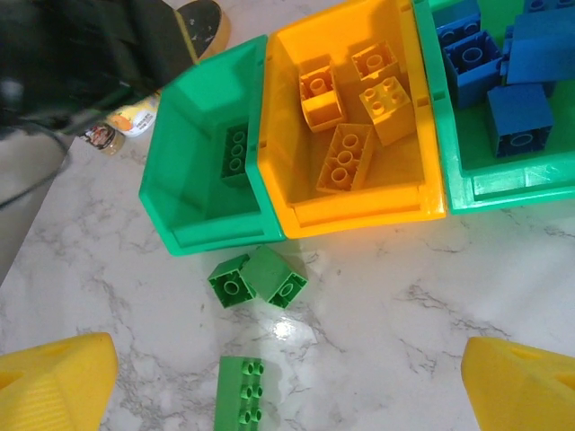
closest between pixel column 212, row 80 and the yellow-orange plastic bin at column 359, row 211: The yellow-orange plastic bin at column 359, row 211
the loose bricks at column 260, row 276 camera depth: 27.9 cm
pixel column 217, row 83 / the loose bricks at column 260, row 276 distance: 20.4 cm
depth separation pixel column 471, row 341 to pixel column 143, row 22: 10.2 cm
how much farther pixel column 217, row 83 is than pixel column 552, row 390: 29.2 cm
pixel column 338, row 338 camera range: 26.6 cm
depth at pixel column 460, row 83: 25.5 cm
